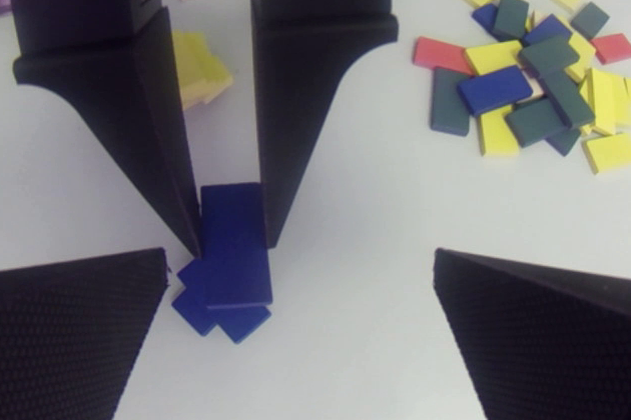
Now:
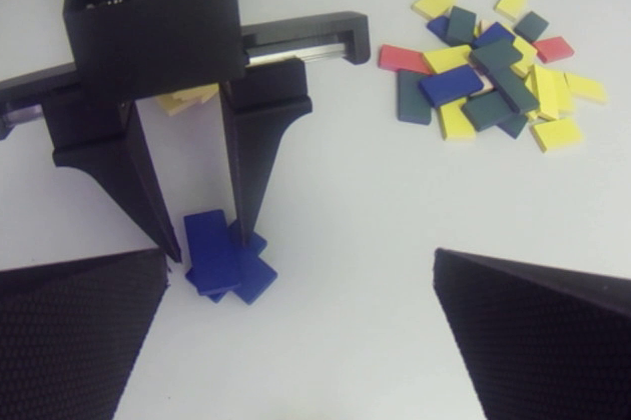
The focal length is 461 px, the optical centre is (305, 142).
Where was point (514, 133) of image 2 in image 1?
[563, 150]
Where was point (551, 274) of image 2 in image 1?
on the gripper
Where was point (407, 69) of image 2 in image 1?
[445, 67]
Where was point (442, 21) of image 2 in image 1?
[489, 10]
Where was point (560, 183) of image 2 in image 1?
[610, 212]
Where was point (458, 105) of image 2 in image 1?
[501, 114]
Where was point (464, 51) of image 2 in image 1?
[512, 48]
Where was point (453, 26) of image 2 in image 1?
[501, 17]
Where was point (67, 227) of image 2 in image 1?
[55, 238]
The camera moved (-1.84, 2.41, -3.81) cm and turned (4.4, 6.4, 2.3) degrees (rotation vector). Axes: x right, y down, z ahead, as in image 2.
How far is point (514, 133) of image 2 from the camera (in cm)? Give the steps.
Same point in image 1: (563, 150)
Lens distortion: too large to triangulate
Estimated depth ≈ 28.9 cm
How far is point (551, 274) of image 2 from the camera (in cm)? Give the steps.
Same point in image 1: it moves with the camera, so can't triangulate
Estimated depth ≈ 7.1 cm
